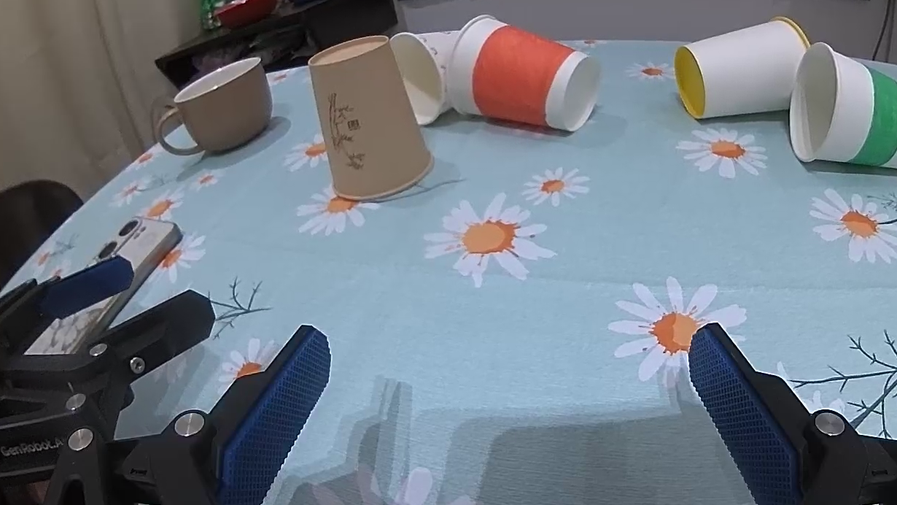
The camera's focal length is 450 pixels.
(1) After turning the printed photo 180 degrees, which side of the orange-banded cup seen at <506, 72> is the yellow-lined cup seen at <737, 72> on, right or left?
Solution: Left.
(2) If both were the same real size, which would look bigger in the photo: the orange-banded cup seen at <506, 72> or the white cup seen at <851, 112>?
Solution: The white cup.
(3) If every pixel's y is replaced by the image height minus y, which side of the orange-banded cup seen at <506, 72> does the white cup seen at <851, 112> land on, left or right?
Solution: Right.
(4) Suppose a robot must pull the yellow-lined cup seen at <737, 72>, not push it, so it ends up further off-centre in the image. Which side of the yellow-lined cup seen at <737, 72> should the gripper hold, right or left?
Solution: Right.
